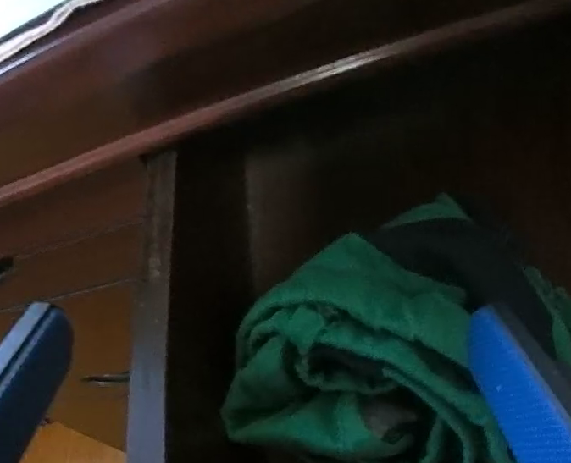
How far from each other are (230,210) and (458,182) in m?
0.108

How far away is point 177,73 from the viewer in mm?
144

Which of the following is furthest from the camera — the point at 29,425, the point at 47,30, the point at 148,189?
the point at 148,189

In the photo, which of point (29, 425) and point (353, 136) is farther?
point (353, 136)

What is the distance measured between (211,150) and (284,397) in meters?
0.125

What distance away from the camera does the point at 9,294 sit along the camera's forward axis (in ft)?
0.995

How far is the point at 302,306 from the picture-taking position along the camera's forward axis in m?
0.148

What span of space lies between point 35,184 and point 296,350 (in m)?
0.116

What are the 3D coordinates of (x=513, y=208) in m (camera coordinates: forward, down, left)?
(0.218, -0.008, -0.102)

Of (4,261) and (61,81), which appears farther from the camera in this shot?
(4,261)

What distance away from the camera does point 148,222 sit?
0.577 ft

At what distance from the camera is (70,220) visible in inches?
9.67

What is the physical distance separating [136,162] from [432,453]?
162mm

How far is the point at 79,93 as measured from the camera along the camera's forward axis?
141 mm

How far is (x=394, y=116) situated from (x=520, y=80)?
0.076 m

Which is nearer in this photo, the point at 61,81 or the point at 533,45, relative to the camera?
the point at 61,81

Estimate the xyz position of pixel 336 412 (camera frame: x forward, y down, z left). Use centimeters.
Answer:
(14.8, 5.4, -1.5)

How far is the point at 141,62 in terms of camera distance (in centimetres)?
13.6

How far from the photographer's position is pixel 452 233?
15.8 centimetres

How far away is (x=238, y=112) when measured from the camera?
16.4 centimetres

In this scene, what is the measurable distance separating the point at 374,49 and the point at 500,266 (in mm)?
77

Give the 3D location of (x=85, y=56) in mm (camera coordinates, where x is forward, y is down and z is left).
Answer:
(130, -48, 56)

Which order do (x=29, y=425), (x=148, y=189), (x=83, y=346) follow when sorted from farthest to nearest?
(x=83, y=346) > (x=148, y=189) > (x=29, y=425)
